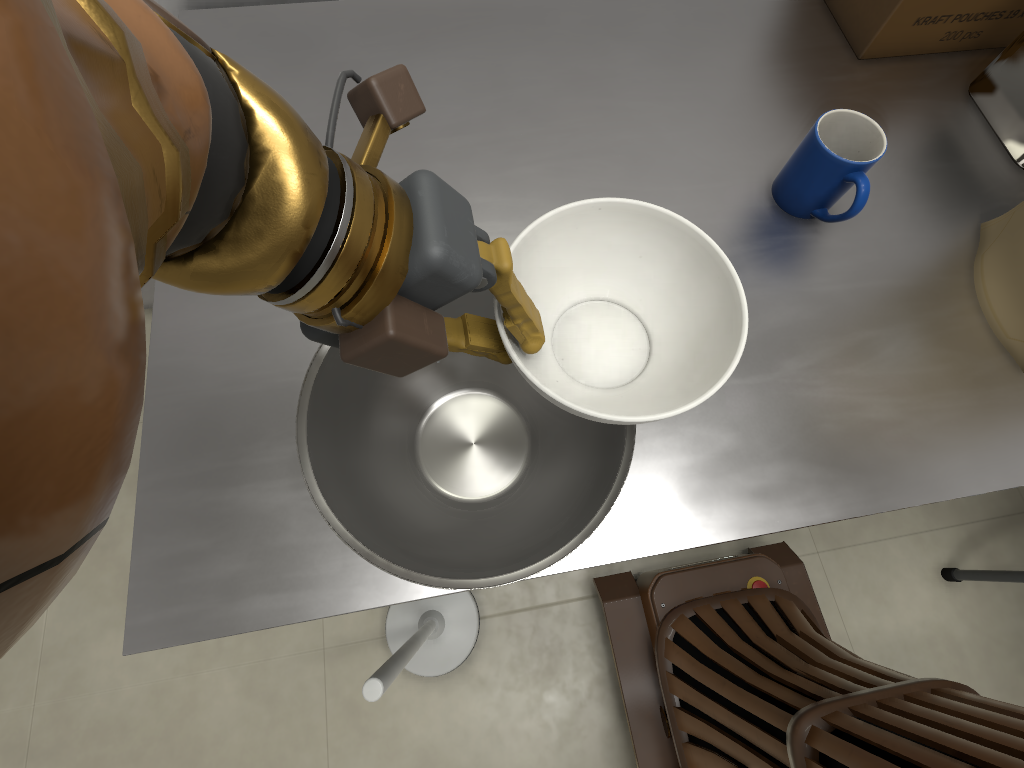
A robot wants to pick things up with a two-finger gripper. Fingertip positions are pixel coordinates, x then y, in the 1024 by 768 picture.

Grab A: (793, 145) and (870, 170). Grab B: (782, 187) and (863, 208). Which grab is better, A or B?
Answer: A

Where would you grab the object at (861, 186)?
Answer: [[793, 143], [869, 174]]

